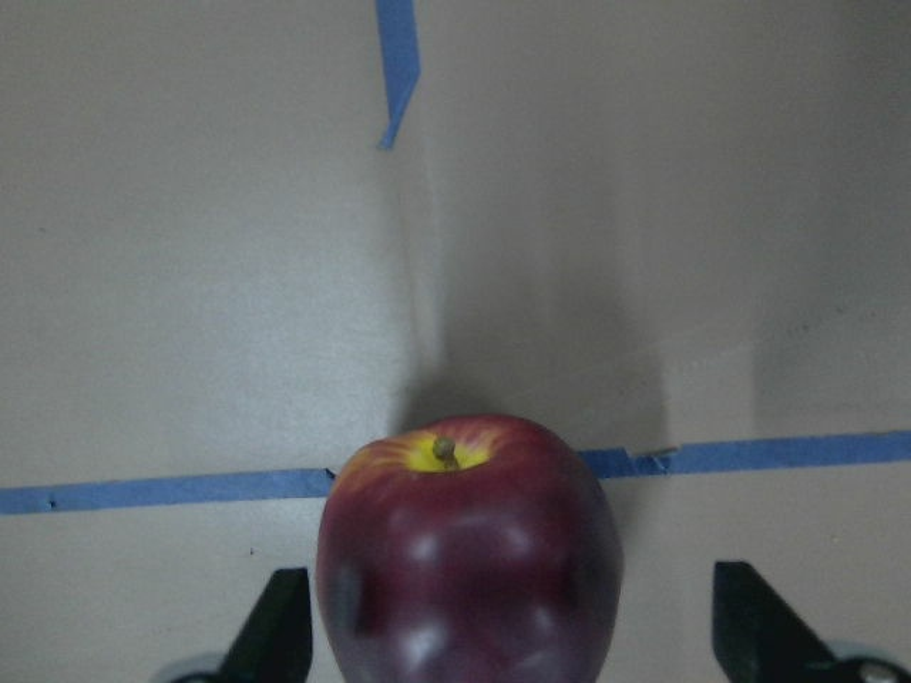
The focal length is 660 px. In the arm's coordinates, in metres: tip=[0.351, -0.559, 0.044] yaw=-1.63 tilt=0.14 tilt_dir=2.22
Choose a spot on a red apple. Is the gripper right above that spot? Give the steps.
Red apple: at (470, 562)
Where the gripper would land: (507, 579)
Error right in the picture ≈ -0.008 m
Error up in the picture ≈ 0.014 m
Picture right, in the arm's axes = (cos(yaw), sin(yaw)) = (cos(-1.63), sin(-1.63)) = (-0.059, -0.998)
Picture up, in the arm's axes = (-sin(yaw), cos(yaw)) = (0.998, -0.059)
Move = error right * picture right + error up * picture up = -0.008 * (-0.059, -0.998) + 0.014 * (0.998, -0.059) = (0.014, 0.007) m
Target = tip + move = (0.351, -0.559) + (0.014, 0.007) = (0.365, -0.552) m
Distance to move = sqrt(0.014^2 + 0.007^2) = 0.016 m
Lined up (within 0.02 m)? 0.016 < 0.02, so yes
